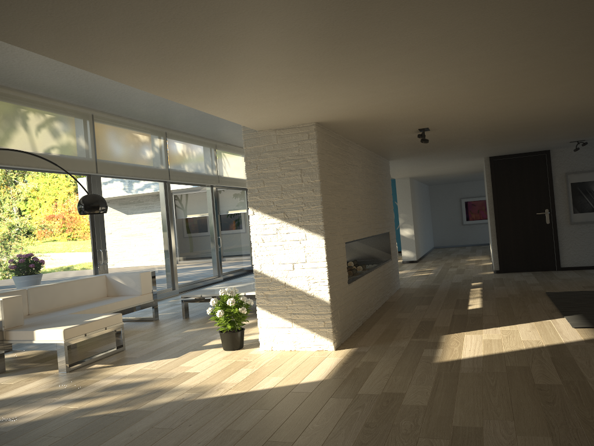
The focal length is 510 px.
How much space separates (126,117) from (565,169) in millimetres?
7102

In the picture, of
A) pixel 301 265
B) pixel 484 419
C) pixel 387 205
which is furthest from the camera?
pixel 387 205

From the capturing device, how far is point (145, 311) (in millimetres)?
7629

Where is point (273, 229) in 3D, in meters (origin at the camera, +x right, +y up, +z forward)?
(-0.21, -0.11, 4.53)

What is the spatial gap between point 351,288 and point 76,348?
116 inches

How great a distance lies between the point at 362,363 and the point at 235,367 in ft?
3.34

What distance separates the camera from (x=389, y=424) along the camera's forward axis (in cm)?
273

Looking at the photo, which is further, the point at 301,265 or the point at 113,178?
the point at 113,178

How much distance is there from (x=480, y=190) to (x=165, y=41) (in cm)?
1454

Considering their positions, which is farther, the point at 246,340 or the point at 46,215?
the point at 46,215

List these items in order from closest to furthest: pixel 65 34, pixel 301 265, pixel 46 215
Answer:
pixel 65 34 → pixel 301 265 → pixel 46 215

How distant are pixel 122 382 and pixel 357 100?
277 centimetres

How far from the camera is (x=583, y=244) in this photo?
8.16 meters

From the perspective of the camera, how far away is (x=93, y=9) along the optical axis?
1906mm

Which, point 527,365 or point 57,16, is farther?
point 527,365

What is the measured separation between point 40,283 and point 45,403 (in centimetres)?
337

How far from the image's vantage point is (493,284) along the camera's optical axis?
24.2 feet

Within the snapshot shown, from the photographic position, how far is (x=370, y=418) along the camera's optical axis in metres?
2.82

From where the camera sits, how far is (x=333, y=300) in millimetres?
4434

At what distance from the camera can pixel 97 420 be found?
3.15 meters

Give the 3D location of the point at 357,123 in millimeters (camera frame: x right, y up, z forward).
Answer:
(544, 833, 4617)

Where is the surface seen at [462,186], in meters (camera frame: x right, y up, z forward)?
(5.02, 0.92, 15.66)

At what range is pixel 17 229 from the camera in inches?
248
